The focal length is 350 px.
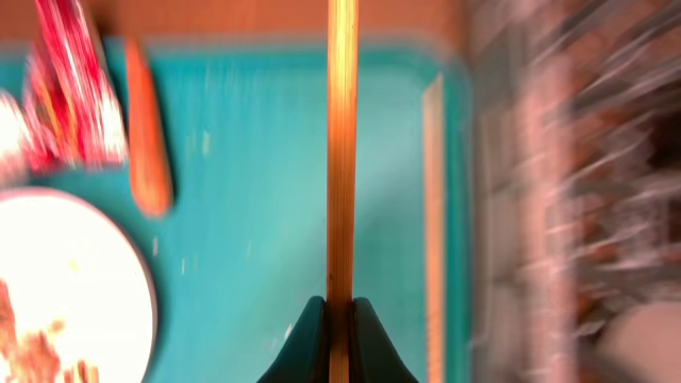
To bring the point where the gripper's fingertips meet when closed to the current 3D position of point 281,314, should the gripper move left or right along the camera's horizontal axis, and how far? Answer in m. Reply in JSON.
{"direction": "left", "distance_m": 0.043}

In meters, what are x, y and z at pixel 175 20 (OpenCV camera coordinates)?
(-0.135, -0.140, 0.284)

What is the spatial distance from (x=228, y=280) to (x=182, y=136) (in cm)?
12.0

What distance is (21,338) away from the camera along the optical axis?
10.41 inches

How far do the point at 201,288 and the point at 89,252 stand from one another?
0.302 ft

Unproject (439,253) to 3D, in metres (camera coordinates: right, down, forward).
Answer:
(0.076, 0.047, 0.256)

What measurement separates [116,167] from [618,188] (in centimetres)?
38.0

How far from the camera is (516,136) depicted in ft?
0.813

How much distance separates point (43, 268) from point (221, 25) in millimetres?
241

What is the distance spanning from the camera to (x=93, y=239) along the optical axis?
267mm

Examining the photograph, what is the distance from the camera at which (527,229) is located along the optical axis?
0.770 ft

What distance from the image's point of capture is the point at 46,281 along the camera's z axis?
0.881 ft

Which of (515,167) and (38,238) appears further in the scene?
(38,238)

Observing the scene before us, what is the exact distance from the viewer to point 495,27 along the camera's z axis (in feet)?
0.851

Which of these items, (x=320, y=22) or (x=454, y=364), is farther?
(x=320, y=22)

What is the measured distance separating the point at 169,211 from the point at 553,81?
307 mm

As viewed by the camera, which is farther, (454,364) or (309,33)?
(309,33)

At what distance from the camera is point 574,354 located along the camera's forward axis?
0.244 metres

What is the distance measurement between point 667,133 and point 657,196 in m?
0.045

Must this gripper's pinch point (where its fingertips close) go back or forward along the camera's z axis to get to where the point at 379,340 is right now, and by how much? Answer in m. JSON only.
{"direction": "back", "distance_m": 0.026}

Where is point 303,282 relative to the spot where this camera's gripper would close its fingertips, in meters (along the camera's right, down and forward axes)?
(-0.026, 0.036, 0.170)

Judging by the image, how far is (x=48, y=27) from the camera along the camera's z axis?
0.249m

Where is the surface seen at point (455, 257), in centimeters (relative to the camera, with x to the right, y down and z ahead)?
(8.5, 4.9, 24.7)

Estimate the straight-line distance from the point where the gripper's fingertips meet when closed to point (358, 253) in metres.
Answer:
0.169

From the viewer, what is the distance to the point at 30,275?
27.0 centimetres
